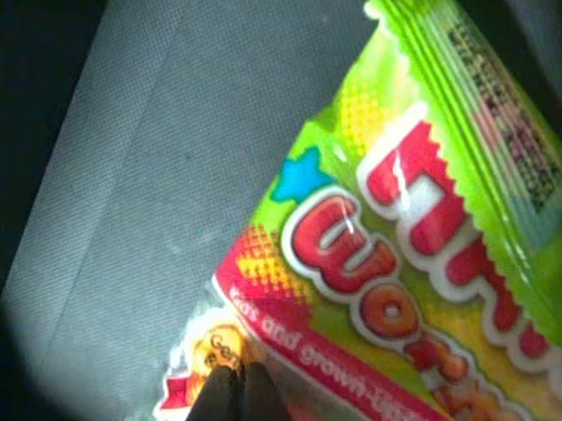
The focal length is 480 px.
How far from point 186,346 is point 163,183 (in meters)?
0.039

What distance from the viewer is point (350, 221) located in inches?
3.19

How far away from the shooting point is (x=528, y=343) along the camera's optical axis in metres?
0.080

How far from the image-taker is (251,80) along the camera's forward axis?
0.107m

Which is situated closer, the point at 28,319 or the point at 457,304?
the point at 457,304

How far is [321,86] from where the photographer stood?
105mm

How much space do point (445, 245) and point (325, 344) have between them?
0.025 metres

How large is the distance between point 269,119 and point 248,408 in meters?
0.061

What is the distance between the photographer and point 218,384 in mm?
82

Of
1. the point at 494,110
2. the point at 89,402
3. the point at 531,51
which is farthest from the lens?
the point at 89,402

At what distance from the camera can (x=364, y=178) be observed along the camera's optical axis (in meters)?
0.080

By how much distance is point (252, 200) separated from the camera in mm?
108

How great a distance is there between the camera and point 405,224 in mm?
79

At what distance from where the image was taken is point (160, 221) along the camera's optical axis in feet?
0.368

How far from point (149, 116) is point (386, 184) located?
6.0 centimetres

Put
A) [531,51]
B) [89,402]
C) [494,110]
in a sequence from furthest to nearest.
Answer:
1. [89,402]
2. [531,51]
3. [494,110]

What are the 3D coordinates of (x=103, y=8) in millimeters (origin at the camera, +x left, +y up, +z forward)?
(41, 47, 109)

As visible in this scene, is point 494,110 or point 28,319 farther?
point 28,319

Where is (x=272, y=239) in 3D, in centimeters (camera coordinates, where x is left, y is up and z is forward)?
(0.2, -0.5, 8.5)

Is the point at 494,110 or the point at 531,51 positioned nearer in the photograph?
the point at 494,110

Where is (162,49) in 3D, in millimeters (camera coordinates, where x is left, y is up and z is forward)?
(27, 37, 109)

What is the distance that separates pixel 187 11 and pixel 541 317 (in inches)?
3.62

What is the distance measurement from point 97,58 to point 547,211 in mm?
100
